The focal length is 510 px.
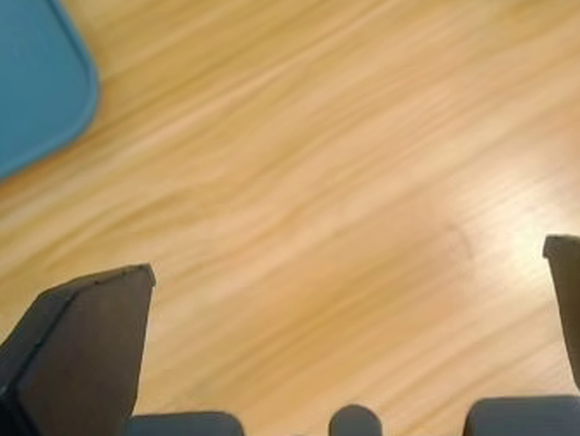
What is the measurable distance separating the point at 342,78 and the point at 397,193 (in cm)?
6.9

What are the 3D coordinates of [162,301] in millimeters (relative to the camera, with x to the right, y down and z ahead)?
(-70, 46, 285)

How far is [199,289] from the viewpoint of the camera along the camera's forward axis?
28.4 centimetres

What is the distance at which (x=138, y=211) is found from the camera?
0.289m

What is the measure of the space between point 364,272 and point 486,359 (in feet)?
0.285

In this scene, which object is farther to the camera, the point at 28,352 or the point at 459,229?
the point at 459,229

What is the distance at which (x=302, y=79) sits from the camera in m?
0.291

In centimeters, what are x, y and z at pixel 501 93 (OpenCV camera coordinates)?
(11.8, -7.0, 28.6)

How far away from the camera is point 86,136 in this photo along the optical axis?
0.963ft

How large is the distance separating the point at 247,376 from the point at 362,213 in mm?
111

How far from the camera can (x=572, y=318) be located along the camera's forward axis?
101 millimetres

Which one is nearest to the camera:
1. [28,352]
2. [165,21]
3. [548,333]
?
[28,352]

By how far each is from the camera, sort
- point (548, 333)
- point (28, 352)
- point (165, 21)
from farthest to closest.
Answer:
point (165, 21) → point (548, 333) → point (28, 352)

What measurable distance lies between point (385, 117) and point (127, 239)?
6.10 inches

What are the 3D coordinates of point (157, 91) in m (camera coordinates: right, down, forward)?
(-0.070, -0.065, 0.294)

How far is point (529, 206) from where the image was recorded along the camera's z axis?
280mm

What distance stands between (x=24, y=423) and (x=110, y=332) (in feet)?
0.090

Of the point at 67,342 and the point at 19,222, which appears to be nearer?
the point at 67,342

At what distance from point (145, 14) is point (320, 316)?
0.185 meters

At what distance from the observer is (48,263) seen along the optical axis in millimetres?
289

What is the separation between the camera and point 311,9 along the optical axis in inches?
11.57

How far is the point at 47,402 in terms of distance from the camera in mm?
80

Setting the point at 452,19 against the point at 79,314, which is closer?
the point at 79,314
